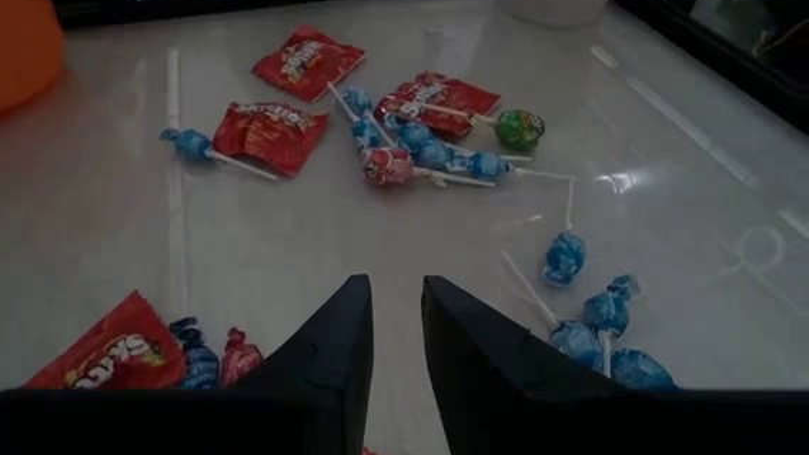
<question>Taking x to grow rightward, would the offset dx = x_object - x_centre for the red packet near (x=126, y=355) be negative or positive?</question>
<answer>Negative.</answer>
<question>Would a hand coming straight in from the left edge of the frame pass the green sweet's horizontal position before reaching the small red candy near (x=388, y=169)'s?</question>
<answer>No.</answer>
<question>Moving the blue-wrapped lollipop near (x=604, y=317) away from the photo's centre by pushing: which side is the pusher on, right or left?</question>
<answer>Left.</answer>
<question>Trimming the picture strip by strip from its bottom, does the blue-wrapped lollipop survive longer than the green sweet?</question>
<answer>No.</answer>
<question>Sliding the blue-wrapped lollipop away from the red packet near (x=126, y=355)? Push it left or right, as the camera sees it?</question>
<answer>Right.</answer>
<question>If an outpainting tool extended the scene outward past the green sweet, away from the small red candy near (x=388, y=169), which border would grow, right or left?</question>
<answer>Right.</answer>
